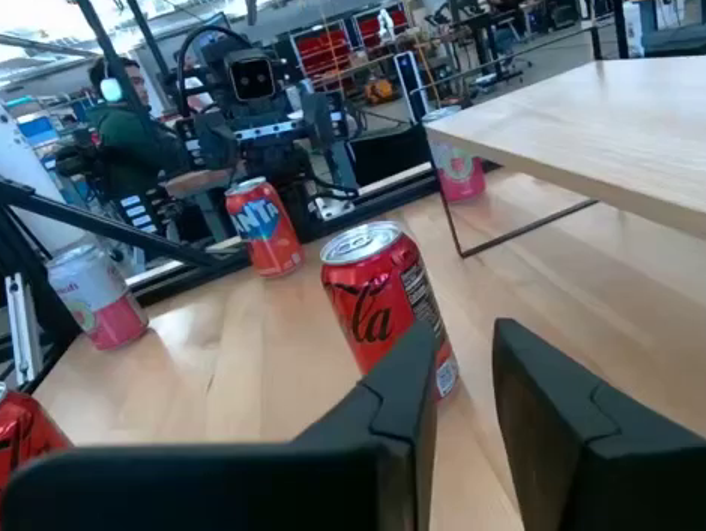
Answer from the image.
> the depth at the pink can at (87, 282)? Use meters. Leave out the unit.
0.554
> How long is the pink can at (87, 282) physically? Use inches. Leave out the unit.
4.9
